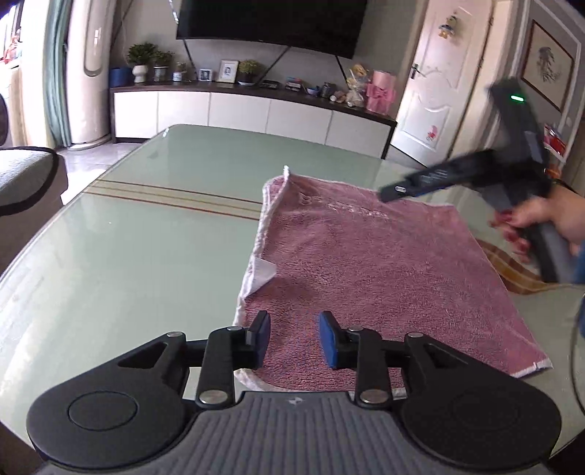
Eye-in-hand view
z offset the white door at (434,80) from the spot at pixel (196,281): 1.71 m.
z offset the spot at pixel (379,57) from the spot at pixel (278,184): 1.04 m.
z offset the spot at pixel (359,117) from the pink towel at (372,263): 1.16 m.
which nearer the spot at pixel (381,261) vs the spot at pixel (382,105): The spot at pixel (381,261).
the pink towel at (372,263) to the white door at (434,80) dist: 2.63 m.
